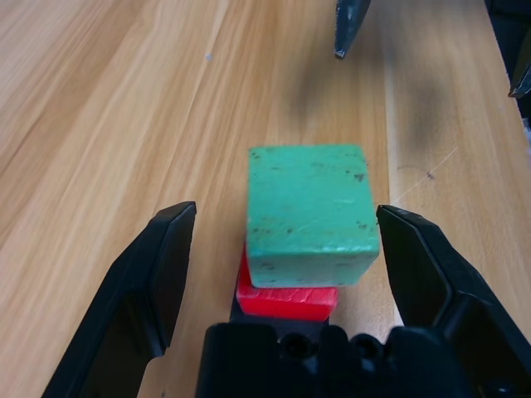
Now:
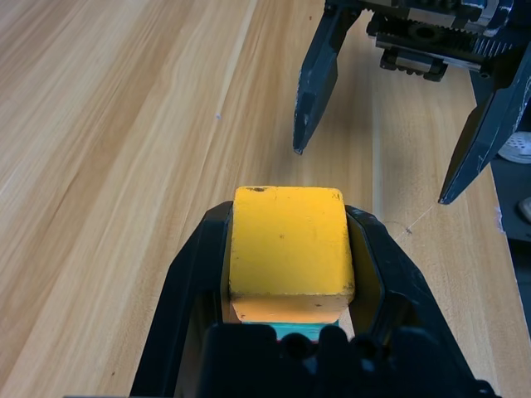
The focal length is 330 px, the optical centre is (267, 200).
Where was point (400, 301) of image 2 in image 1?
on the gripper
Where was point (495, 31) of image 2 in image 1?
out of view
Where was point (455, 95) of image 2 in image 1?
[474, 37]
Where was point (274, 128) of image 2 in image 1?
[272, 68]
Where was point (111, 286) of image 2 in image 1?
[79, 238]
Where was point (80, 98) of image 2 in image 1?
[47, 36]
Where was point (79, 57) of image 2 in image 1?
out of view
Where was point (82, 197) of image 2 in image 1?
[46, 141]
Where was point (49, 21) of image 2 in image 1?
out of view
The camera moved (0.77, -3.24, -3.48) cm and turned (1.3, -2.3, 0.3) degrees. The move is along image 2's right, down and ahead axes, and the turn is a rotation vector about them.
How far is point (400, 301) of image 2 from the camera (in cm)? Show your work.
In image 1: it moves with the camera, so can't triangulate
Estimated depth ≈ 7.3 cm
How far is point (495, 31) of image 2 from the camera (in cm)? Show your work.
In image 1: out of view, so can't triangulate
Estimated depth ≈ 15.2 cm
